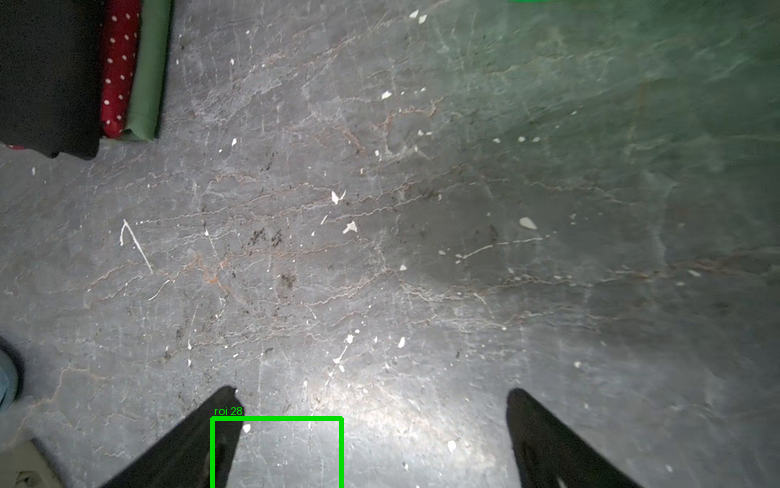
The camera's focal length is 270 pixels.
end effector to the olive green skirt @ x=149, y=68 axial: 23 centimeters
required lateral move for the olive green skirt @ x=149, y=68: Left
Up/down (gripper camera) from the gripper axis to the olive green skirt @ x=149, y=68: Up
